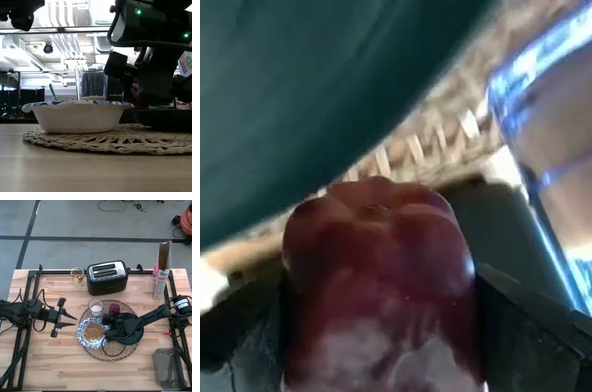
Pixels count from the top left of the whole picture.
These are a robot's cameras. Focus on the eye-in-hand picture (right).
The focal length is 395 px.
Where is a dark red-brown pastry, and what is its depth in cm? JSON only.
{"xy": [377, 278], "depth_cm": 7.8}
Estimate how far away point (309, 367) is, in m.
0.080
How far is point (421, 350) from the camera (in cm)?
7.9
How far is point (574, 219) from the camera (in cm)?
11.7
